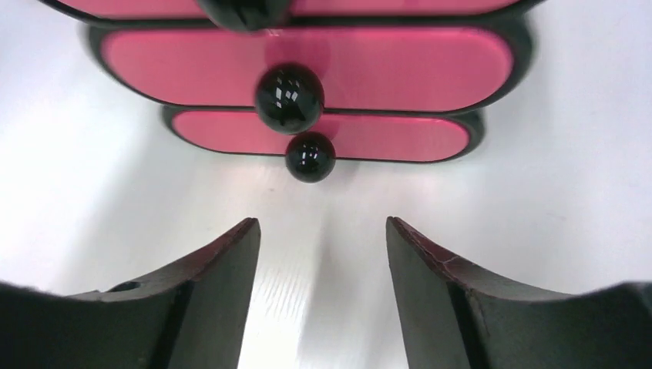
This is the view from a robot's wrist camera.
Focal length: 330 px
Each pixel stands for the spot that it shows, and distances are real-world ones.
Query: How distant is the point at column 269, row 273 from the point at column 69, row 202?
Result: 16.5cm
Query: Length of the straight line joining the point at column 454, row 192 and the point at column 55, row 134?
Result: 31.4cm
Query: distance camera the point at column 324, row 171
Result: 19.2cm
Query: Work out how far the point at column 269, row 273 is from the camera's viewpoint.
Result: 21.0cm
